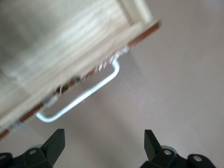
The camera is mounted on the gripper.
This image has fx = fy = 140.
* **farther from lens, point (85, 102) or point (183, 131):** Point (183, 131)
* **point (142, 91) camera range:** 17 inches
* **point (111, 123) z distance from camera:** 17 inches
